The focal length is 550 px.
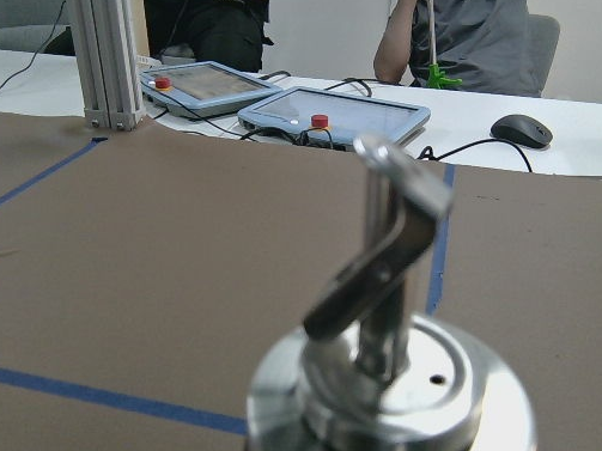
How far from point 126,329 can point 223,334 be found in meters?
0.063

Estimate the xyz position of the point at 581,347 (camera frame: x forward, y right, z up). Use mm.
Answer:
(353, 183, -80)

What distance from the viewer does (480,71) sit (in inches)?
61.30

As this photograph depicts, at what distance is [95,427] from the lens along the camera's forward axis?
0.298 m

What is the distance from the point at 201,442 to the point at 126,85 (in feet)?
1.538

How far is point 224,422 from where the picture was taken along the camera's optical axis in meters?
0.300

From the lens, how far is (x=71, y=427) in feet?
0.978

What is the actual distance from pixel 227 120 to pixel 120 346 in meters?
0.728

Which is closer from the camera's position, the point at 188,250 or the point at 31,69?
the point at 188,250

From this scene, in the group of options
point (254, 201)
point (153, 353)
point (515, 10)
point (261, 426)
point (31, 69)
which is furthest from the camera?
point (515, 10)

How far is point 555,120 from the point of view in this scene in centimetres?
106.5

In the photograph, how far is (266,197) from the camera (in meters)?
0.535

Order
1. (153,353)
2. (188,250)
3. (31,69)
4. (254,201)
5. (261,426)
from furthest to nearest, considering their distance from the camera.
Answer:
(31,69) > (254,201) > (188,250) > (153,353) > (261,426)

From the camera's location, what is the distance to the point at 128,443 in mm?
289

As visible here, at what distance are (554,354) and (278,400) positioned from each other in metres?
0.282

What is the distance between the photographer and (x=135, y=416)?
0.304 m

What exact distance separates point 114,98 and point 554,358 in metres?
0.538

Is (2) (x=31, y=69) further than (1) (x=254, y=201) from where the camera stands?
Yes

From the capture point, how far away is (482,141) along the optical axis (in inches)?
36.84

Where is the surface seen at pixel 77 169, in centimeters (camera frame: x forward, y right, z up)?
(58.5, -23.1, 5.8)

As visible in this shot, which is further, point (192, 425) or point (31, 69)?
point (31, 69)

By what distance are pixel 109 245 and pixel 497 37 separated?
58.20 inches

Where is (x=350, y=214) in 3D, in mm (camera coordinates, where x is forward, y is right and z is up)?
(508, 45, 10)
